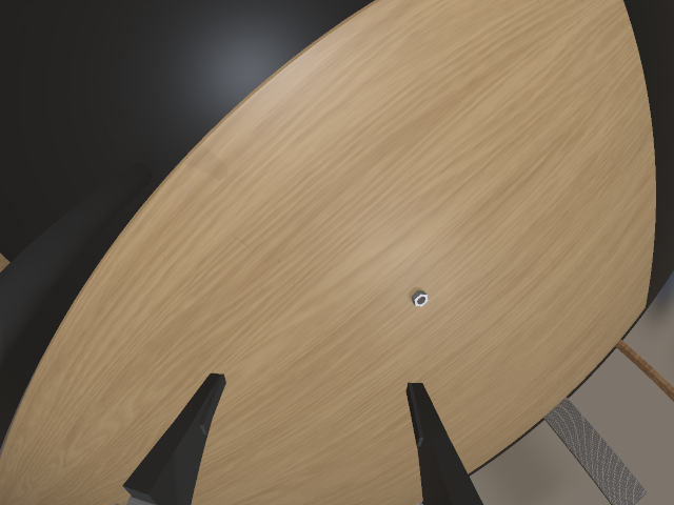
Tell me which way, left or right, the TCP should go for the nut. Tell me briefly. That's right.
distance left right from fingers to the surface at (303, 114) in cm? Tell me briefly. Looks like 1.2 cm left.
Lateral offset direction of the surface at (230, 183) relative to the TCP: left or right? Tell me briefly. Hmm, left.
